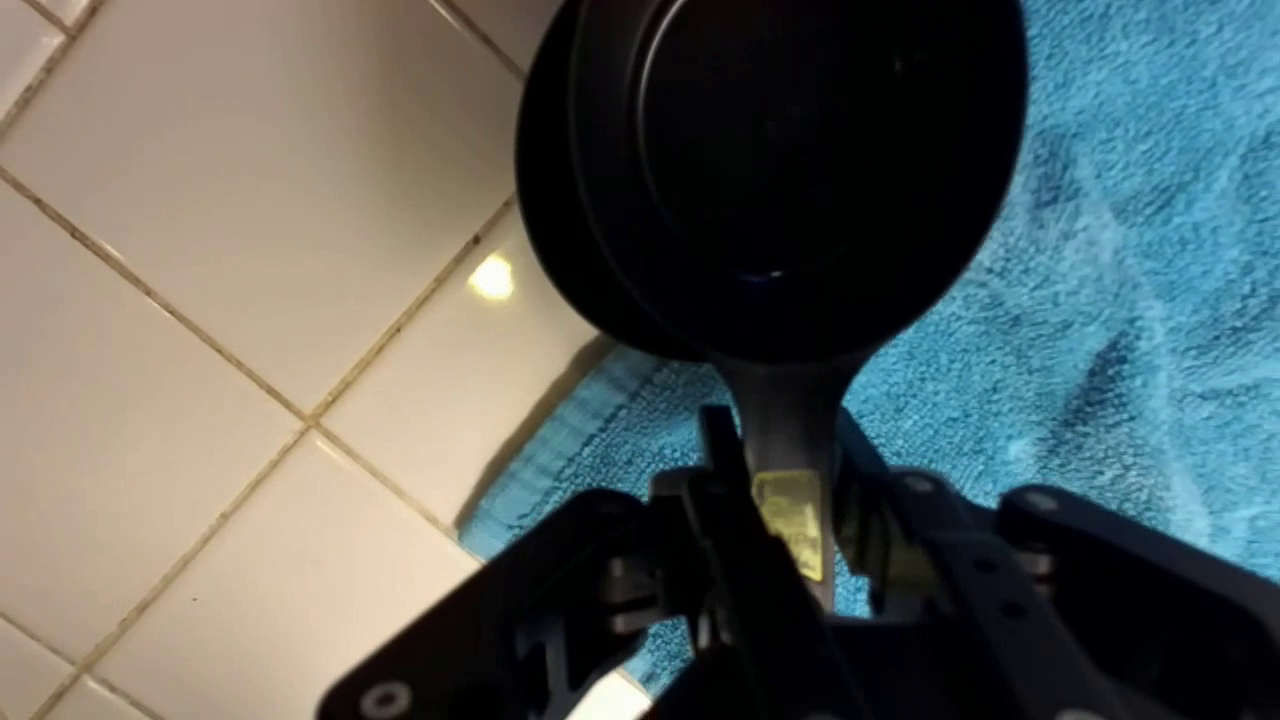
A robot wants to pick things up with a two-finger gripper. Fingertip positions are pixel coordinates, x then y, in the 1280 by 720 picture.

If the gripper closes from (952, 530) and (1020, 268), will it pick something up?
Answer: No

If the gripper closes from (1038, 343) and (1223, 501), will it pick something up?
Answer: No

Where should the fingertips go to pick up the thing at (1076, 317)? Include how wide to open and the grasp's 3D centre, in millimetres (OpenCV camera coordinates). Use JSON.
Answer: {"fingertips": [[1098, 528], [1149, 307]], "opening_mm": 66, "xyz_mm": [134, 16, 206]}

